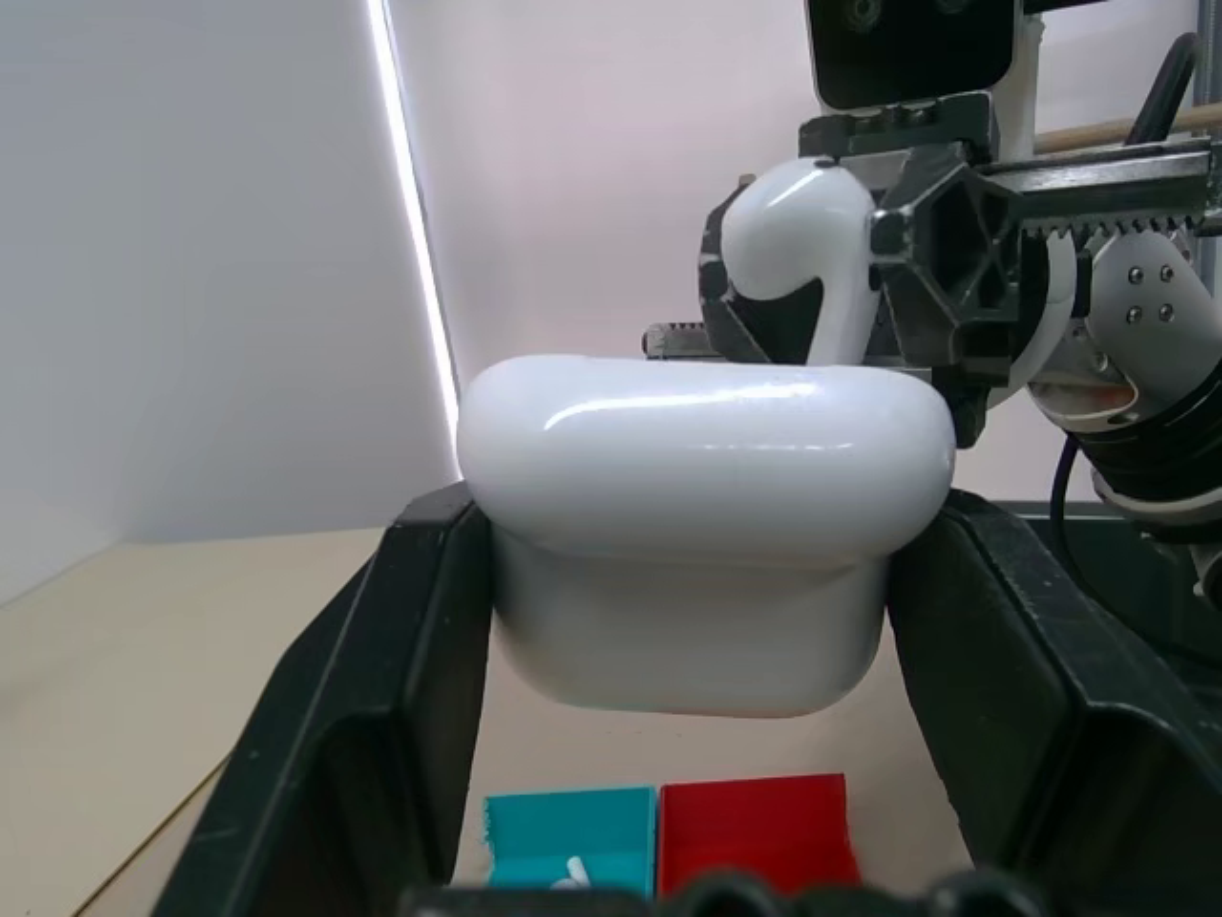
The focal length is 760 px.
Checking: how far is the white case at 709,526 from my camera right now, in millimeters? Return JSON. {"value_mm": 76}
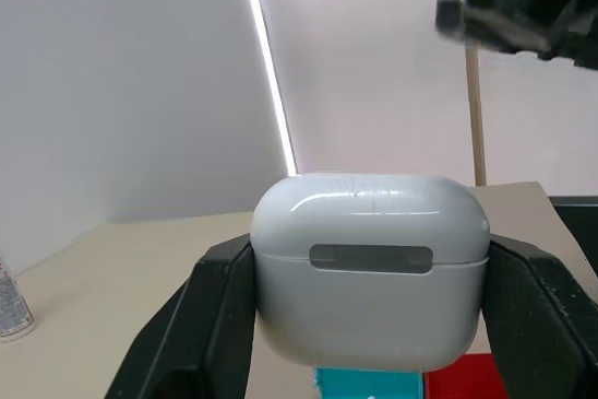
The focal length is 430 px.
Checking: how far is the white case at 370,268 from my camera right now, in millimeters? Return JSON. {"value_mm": 86}
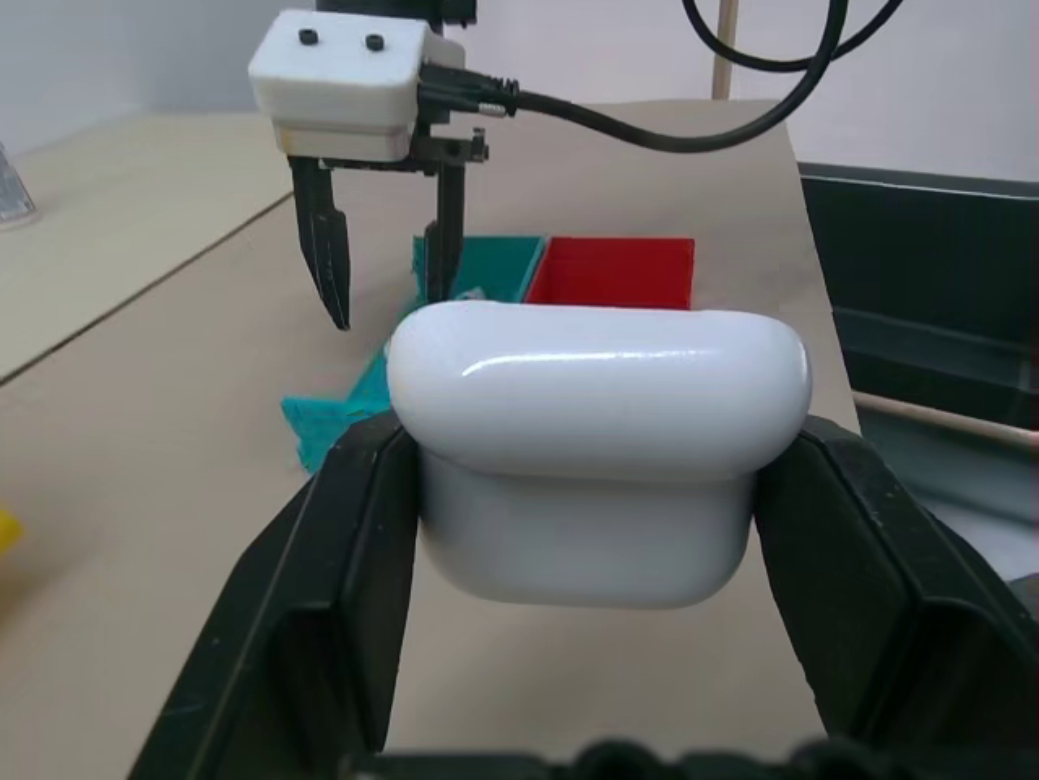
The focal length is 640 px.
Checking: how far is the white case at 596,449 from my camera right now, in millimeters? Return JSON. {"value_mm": 74}
